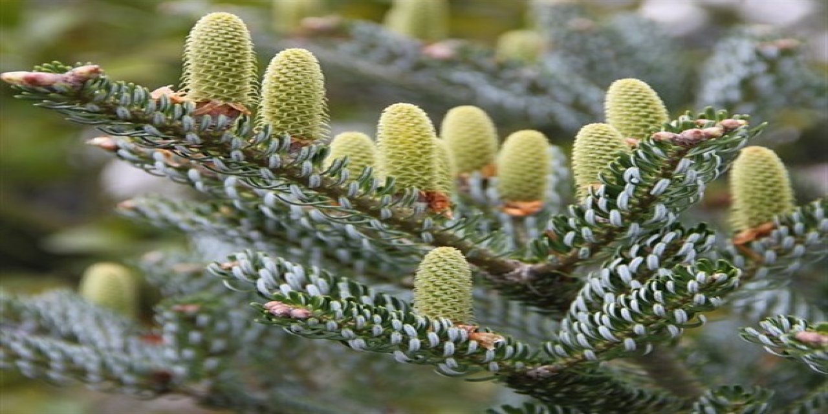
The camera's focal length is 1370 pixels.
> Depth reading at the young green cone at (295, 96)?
Roughly 56.3 cm.
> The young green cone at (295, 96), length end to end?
around 3.9 cm
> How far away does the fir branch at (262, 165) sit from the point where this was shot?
The camera is 55.4 cm from the fir branch at (262, 165).
